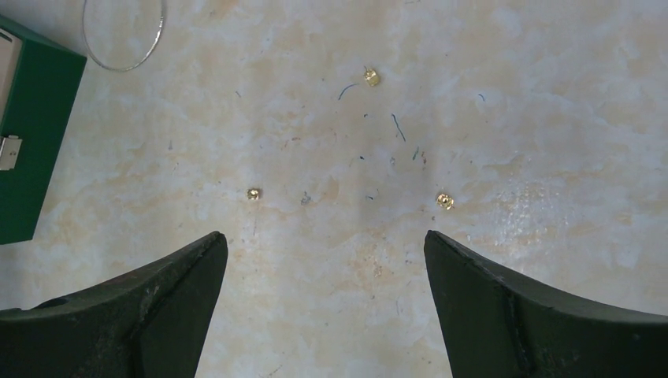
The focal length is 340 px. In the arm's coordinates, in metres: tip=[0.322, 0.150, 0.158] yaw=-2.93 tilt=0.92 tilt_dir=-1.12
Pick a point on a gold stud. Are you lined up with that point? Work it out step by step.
Gold stud: pixel (443, 200)
Spot straight below the gripper: (378, 218)
Offset right in the image ~ 0.051 m
Offset up in the image ~ 0.016 m
Image right, in the arm's axes = (cos(yaw), sin(yaw)) = (cos(-2.93), sin(-2.93)) = (-0.978, -0.210)
Image up, in the arm's axes = (-sin(yaw), cos(yaw)) = (0.210, -0.978)
Move = offset right * image right + offset up * image up = 0.051 * (-0.978, -0.210) + 0.016 * (0.210, -0.978) = (-0.047, -0.026) m
Goal = tip + move = (0.322, 0.150) + (-0.047, -0.026) = (0.275, 0.124) m
Length of the move = sqrt((-0.047)**2 + (-0.026)**2) = 0.054 m
Lined up (within 0.02 m)? 0.054 >= 0.02, so no
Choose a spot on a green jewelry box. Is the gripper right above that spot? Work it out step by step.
Green jewelry box: pixel (40, 66)
Spot straight below the gripper: (378, 218)
Offset right in the image ~ -0.330 m
Offset up in the image ~ 0.146 m
Image right, in the arm's axes = (cos(yaw), sin(yaw)) = (cos(-2.93), sin(-2.93)) = (-0.978, -0.210)
Image up, in the arm's axes = (-sin(yaw), cos(yaw)) = (0.210, -0.978)
Move = offset right * image right + offset up * image up = -0.330 * (-0.978, -0.210) + 0.146 * (0.210, -0.978) = (0.353, -0.073) m
Goal = tip + move = (0.322, 0.150) + (0.353, -0.073) = (0.675, 0.077) m
Length of the move = sqrt(0.353**2 + (-0.073)**2) = 0.360 m
Lined up (within 0.02 m)? 0.360 >= 0.02, so no
